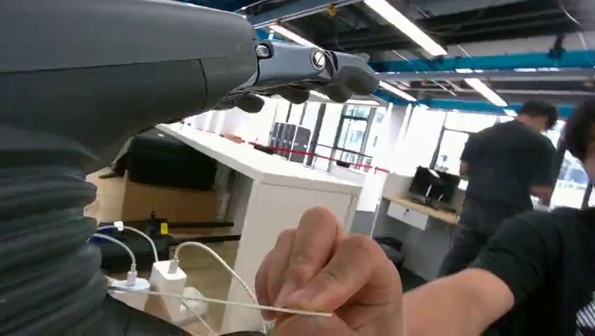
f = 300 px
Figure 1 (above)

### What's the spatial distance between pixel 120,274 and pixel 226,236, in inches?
9.7 in.

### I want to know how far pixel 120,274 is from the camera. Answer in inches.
18.0 in.

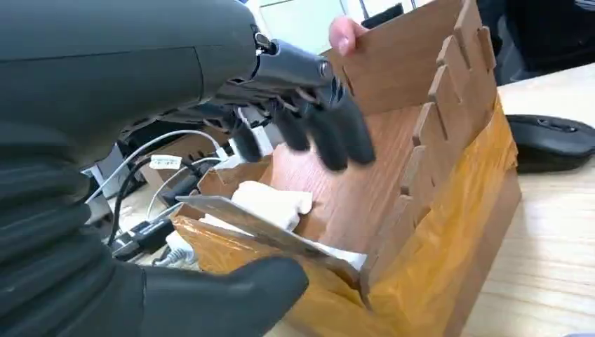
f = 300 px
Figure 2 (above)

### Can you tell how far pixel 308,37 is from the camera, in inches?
17.1 in.

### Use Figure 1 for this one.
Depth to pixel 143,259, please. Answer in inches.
19.1 in.

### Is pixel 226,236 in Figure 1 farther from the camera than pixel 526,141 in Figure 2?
Yes.

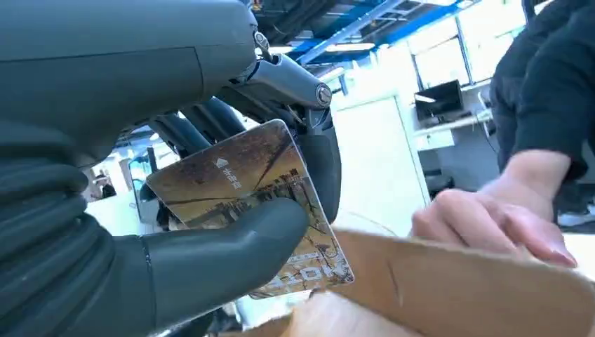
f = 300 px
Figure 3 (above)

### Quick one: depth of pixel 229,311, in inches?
12.0 in.

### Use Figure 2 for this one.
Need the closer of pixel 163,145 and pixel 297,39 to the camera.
Pixel 297,39.

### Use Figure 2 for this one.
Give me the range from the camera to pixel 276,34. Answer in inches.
15.6 in.

